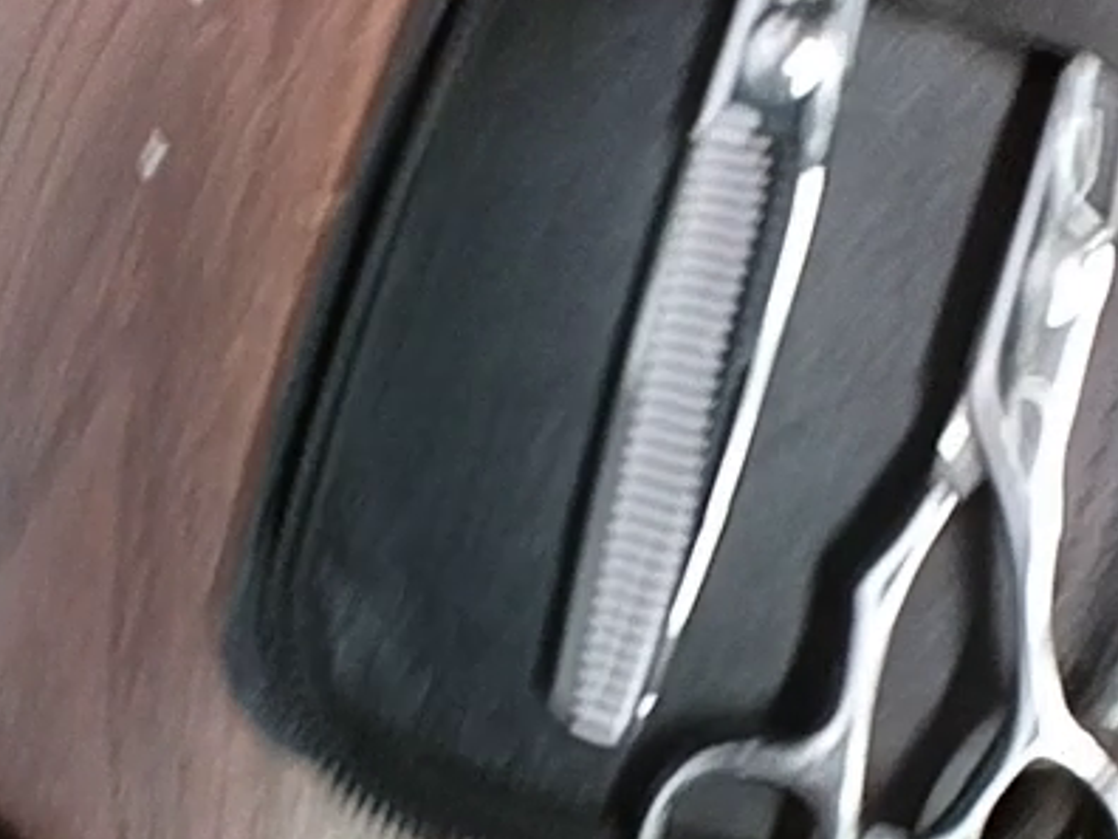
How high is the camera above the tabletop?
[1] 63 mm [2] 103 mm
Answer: 2
